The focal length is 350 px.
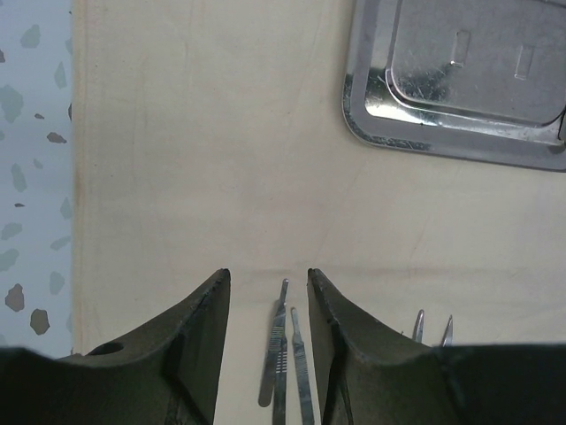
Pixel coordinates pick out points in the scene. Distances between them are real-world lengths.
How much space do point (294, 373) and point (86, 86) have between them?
269 millimetres

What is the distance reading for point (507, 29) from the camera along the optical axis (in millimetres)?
264

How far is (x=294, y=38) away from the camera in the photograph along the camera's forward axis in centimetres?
23.3

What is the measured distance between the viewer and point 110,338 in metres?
0.257

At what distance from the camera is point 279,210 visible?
26.0 centimetres

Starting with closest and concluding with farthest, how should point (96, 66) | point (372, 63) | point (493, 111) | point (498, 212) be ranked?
point (96, 66)
point (372, 63)
point (493, 111)
point (498, 212)

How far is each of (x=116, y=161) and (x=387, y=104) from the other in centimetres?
19.7

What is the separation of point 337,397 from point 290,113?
205 mm

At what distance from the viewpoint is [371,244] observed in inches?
11.15

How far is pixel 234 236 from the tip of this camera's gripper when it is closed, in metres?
0.115

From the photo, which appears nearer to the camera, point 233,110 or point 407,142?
point 233,110

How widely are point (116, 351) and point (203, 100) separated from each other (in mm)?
196

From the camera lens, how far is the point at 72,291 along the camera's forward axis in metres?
0.245

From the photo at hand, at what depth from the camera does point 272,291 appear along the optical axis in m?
0.275

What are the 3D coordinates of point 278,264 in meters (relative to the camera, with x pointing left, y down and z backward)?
(0.008, 0.038, -0.270)

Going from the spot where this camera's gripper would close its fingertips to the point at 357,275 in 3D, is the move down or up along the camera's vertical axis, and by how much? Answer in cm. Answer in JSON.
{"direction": "down", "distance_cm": 2.6}

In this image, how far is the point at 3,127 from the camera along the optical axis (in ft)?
0.700

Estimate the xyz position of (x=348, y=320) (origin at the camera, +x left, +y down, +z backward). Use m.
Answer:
(-0.015, 0.027, -0.089)

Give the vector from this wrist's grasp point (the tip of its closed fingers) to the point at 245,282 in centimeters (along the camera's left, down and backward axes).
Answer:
(2.6, 2.7, -12.0)

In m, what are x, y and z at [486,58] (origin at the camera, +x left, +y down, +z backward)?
(-0.154, -0.122, -0.266)

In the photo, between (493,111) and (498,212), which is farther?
(498,212)

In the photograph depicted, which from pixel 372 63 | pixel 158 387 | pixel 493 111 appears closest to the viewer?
pixel 158 387

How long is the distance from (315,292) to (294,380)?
22.0cm

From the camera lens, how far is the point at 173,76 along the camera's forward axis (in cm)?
22.4

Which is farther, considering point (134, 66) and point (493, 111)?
point (493, 111)

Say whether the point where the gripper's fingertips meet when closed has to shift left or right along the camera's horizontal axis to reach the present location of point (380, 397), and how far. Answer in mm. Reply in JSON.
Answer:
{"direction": "right", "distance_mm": 22}

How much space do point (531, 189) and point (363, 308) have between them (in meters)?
0.184
